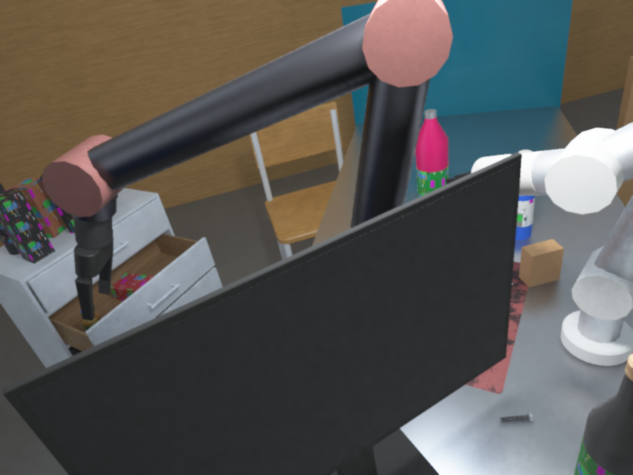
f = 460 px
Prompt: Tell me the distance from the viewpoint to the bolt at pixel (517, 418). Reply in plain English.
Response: By my estimate, the bolt at pixel (517, 418) is 30.2 inches from the camera.

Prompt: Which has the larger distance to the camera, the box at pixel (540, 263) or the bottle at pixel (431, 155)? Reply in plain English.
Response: Of the pair the box at pixel (540, 263) and the bottle at pixel (431, 155), the one farther out is the bottle.

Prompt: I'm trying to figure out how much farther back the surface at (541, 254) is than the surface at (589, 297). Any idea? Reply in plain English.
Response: The camera's distance to the surface at (541, 254) is greater than its distance to the surface at (589, 297) by 8.1 inches.

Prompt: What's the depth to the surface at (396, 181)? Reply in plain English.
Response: The camera sees the surface at (396, 181) at a depth of 25.1 inches.

